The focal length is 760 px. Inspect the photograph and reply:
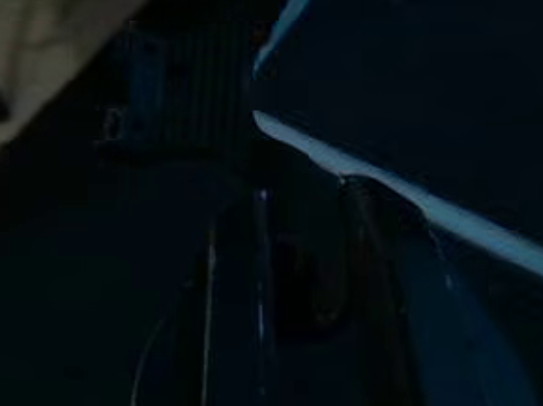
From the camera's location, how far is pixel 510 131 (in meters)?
1.01

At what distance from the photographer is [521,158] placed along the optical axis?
0.99m

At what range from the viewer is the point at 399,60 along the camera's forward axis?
1.07 meters

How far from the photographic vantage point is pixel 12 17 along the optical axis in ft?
3.46

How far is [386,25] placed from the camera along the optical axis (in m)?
1.11

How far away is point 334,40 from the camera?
1.08 m

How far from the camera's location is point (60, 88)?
3.230 feet

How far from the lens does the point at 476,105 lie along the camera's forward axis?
1.03 m
